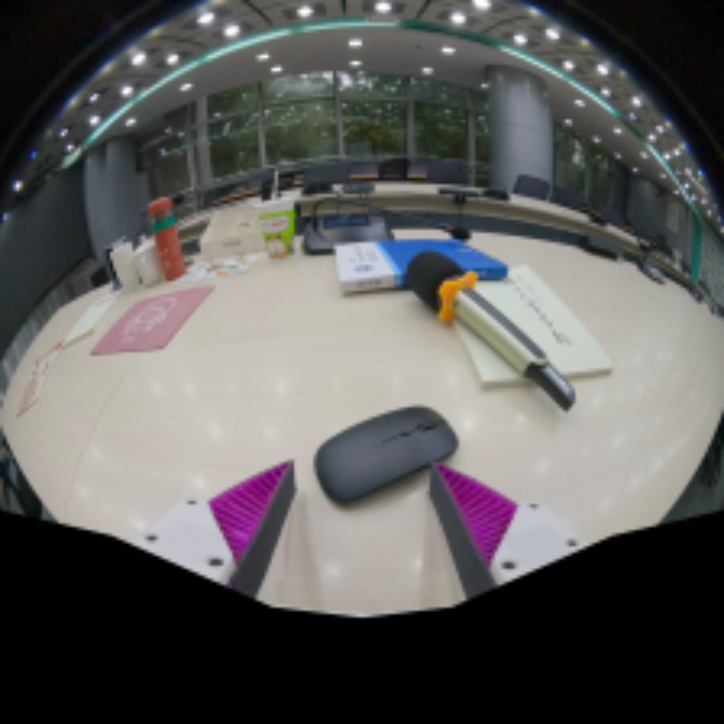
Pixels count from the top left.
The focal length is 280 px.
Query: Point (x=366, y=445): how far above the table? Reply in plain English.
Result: Its height is 2.1 cm.
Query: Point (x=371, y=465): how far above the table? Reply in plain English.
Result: It's 1.9 cm up.
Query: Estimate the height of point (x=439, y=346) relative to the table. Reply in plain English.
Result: It's 0.0 cm up.
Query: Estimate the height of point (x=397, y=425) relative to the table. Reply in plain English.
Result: Its height is 2.1 cm.
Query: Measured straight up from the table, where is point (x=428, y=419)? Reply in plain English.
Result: Its height is 2.0 cm.
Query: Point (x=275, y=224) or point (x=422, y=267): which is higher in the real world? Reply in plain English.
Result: Point (x=275, y=224) is higher.
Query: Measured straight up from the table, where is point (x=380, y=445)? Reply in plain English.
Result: It's 2.1 cm up.
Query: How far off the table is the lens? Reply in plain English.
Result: It's 19.8 cm up.
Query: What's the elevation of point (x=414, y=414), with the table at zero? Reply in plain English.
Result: It's 2.0 cm up.
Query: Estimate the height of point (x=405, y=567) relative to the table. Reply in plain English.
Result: Its height is 0.0 cm.
